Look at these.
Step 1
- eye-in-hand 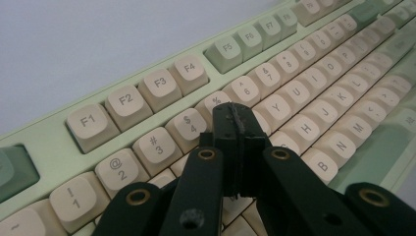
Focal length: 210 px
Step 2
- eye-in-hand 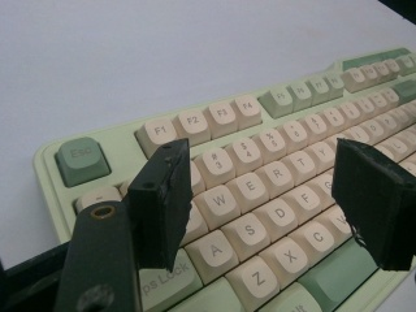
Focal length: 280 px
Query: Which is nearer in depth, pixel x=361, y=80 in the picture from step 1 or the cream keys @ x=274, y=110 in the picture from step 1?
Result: Looks like the cream keys @ x=274, y=110 in the picture from step 1.
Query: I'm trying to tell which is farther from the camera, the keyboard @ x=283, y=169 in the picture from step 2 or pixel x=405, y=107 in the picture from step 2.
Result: It's pixel x=405, y=107 in the picture from step 2.
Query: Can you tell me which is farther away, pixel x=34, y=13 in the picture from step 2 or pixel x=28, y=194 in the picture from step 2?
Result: Pixel x=34, y=13 in the picture from step 2, I'd say.
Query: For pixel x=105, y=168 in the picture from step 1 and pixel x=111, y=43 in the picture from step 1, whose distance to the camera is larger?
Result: Pixel x=111, y=43 in the picture from step 1 is farther.
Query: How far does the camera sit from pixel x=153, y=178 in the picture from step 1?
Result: Somewhere near 9.5 centimetres.
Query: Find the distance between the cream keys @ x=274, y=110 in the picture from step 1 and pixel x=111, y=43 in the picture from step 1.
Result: approx 13.5 centimetres
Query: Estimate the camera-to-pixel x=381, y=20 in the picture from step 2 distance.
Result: Somewhere near 42.0 centimetres.
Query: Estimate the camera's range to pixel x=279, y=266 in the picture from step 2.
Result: The camera is 11.9 centimetres from pixel x=279, y=266 in the picture from step 2.
